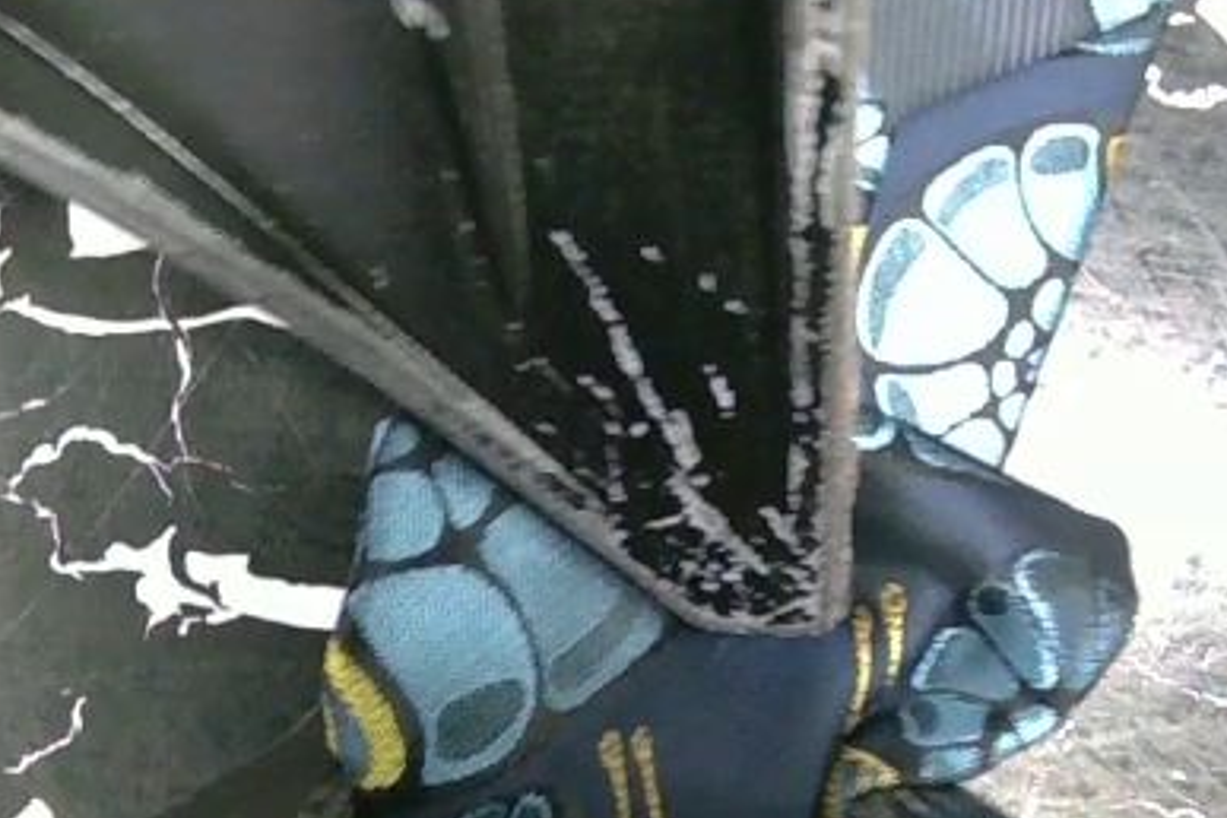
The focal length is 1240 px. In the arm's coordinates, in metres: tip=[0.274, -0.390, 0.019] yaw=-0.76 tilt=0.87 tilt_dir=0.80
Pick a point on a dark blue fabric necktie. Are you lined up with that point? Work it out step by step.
Dark blue fabric necktie: at (661, 800)
Going straight down, the gripper lands at: (616, 685)
Gap right in the image ≈ 0.003 m
Gap up in the image ≈ -0.004 m
Image right, in the arm's axes = (cos(yaw), sin(yaw)) = (cos(-0.76), sin(-0.76)) = (0.725, -0.689)
Image up, in the arm's axes = (-sin(yaw), cos(yaw)) = (0.689, 0.725)
Move = gap right * image right + gap up * image up = 0.003 * (0.725, -0.689) + (-0.004) * (0.689, 0.725) = (-0.001, -0.005) m
Goal = tip + move = (0.274, -0.390) + (-0.001, -0.005) = (0.273, -0.395) m
Length of the move = sqrt((-0.001)^2 + (-0.005)^2) = 0.005 m
Lined up (within 0.02 m)? 0.005 < 0.02, so yes
